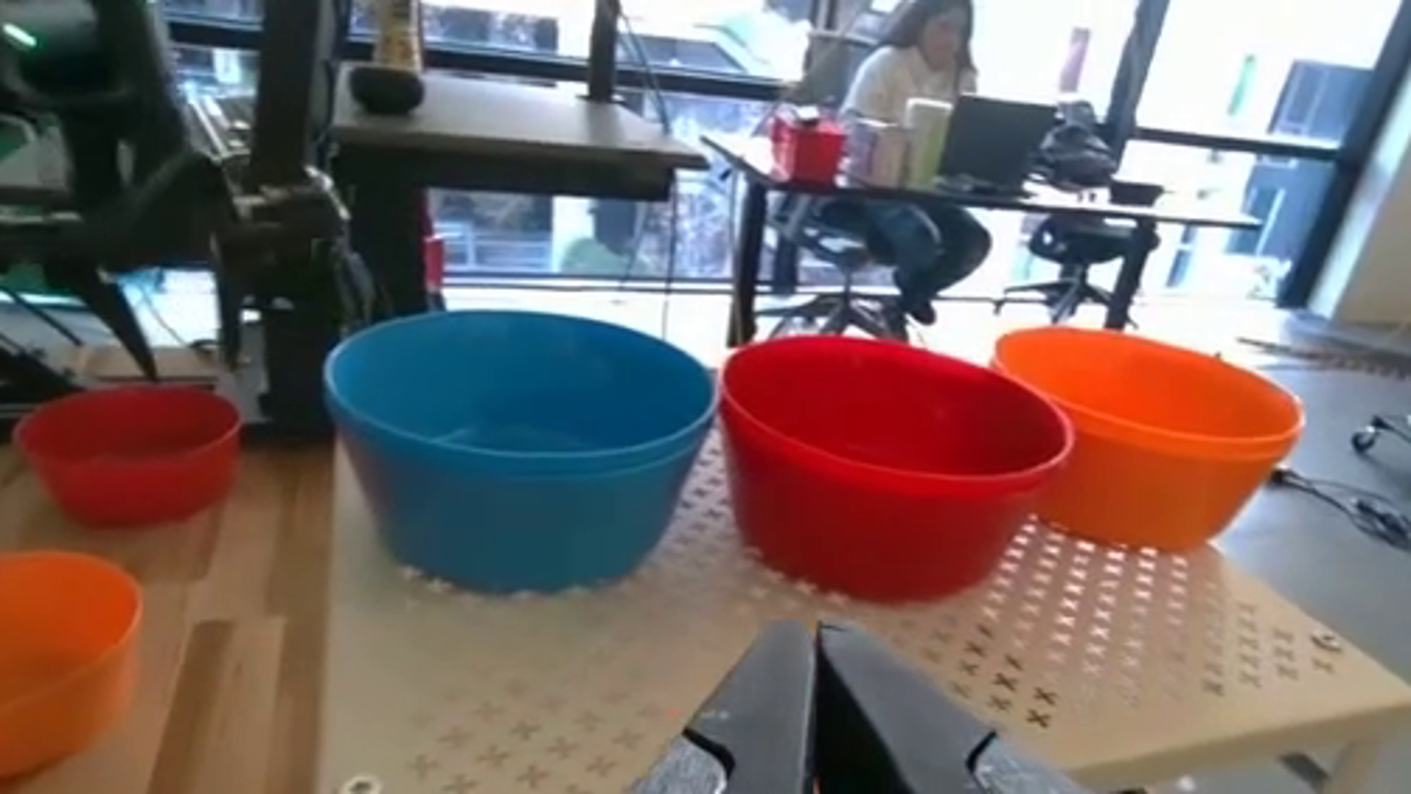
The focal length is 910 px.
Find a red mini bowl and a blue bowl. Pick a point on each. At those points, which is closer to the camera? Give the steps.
Red mini bowl: pixel (82, 439), depth ≈ 56.1 cm
Blue bowl: pixel (506, 394), depth ≈ 31.6 cm
Depths: 31.6 < 56.1
Answer: blue bowl
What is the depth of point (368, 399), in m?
0.276
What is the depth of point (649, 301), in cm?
351.6
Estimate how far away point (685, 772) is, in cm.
6.8
